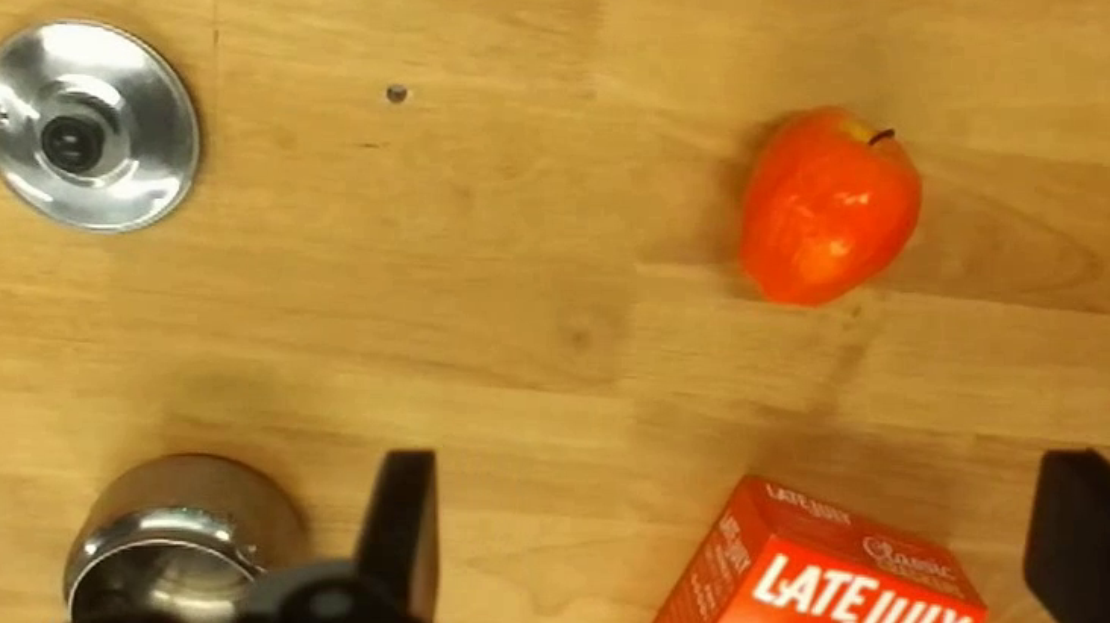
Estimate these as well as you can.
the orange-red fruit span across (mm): 76
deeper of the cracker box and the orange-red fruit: cracker box
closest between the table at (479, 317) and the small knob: small knob
